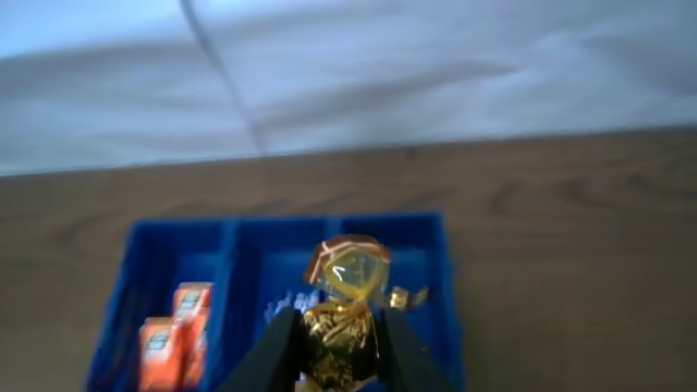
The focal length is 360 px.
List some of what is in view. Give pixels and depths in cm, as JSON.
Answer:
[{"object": "blue tray", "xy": [174, 235], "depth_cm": 36.1}]

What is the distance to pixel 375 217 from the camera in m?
0.330

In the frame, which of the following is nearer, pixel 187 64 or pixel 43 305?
pixel 187 64

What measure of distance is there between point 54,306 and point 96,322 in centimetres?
6.0

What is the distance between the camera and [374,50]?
12.68 inches

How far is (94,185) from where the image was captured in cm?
47.7

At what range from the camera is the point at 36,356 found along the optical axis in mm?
377

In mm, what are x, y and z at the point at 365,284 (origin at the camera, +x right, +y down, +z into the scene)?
(4, 20, 84)

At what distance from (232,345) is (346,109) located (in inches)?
10.25

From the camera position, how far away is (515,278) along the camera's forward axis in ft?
1.226

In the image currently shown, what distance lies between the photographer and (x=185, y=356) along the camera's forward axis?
1.100ft

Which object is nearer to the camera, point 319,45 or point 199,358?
point 319,45

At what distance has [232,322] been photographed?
0.315 metres

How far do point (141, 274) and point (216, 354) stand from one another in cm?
11.9

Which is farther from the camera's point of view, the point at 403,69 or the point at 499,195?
the point at 499,195

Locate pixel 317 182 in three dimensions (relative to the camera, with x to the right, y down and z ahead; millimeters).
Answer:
(-36, -21, 449)

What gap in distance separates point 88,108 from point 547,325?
530 millimetres

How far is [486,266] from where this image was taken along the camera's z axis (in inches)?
15.04
